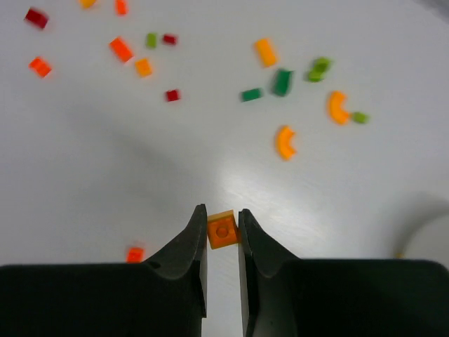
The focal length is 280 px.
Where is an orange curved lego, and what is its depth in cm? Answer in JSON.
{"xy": [340, 116], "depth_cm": 34.3}
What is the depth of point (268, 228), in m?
0.334
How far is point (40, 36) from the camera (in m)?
0.314
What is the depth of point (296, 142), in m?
0.338
